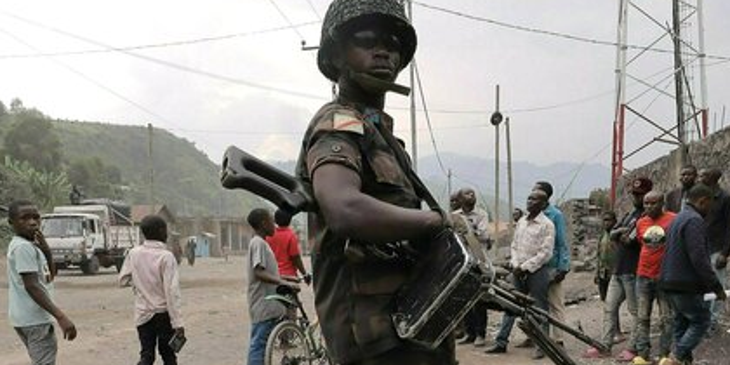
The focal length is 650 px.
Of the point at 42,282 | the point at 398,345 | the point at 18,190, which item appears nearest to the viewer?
the point at 398,345

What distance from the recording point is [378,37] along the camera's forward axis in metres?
1.85

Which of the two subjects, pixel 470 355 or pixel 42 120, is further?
pixel 42 120

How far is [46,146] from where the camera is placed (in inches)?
2455

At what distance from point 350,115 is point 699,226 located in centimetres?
414

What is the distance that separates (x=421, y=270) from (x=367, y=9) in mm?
724

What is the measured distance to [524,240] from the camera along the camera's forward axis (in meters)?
6.74

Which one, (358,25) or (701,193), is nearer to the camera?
(358,25)

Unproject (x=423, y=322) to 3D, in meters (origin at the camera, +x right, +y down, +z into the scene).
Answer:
(0.15, 0.35, 1.61)

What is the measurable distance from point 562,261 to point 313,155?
218 inches

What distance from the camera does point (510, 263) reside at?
278 inches

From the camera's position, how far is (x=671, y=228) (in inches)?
202

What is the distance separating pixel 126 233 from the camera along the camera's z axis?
26.7 metres

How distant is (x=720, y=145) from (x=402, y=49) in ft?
23.1

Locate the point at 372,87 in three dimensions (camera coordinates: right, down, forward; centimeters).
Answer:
(2, -27, 186)

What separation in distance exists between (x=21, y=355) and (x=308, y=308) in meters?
5.49

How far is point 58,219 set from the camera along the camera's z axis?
2276 centimetres

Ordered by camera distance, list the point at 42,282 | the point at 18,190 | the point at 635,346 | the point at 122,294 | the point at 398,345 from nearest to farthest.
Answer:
the point at 398,345 < the point at 42,282 < the point at 635,346 < the point at 122,294 < the point at 18,190

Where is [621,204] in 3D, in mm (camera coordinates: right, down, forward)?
(4982, 422, 12496)

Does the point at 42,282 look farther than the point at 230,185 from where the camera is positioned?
Yes

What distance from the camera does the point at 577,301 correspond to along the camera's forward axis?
35.7 feet

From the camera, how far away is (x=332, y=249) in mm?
1749

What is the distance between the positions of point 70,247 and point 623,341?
65.4ft
